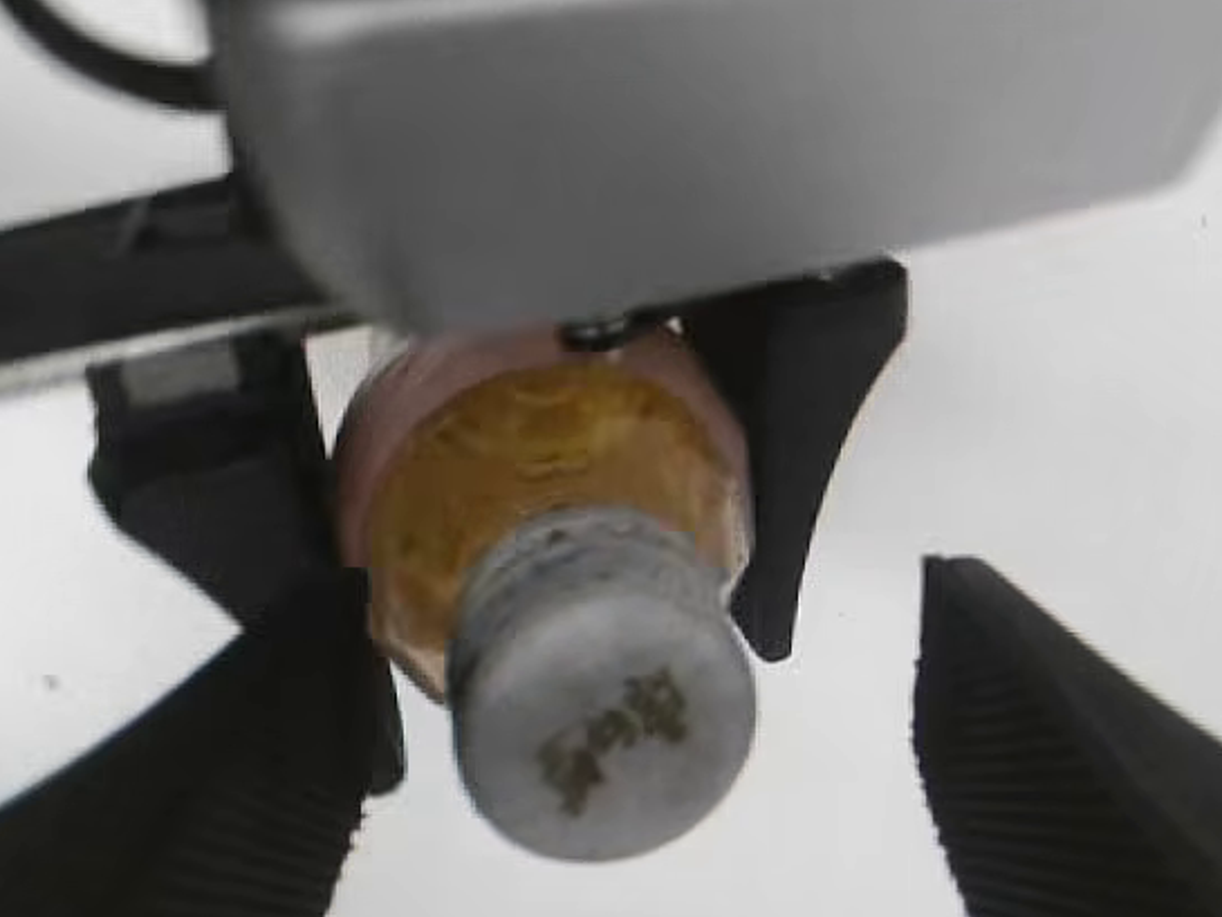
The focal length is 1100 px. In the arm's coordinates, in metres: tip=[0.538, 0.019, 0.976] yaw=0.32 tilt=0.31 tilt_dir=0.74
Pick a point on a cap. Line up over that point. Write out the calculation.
Cap: pixel (597, 711)
Where the gripper would land: (654, 648)
Error right in the image ≈ -0.010 m
Error up in the image ≈ 0.003 m
Image right, in the arm's axes = (cos(yaw), sin(yaw)) = (cos(0.32), sin(0.32)) = (0.949, 0.315)
Image up, in the arm's axes = (-sin(yaw), cos(yaw)) = (-0.315, 0.949)
Move = error right × image right + error up × image up = -0.010 × (0.949, 0.315) + 0.003 × (-0.315, 0.949) = (-0.010, 0.000) m
Goal = tip + move = (0.538, 0.019) + (-0.010, 0.000) = (0.528, 0.019) m
Length of the move = √((-0.010)² + 0.000²) = 0.010 m
Already lined up (within 0.02 m)? 0.010 < 0.02, so yes
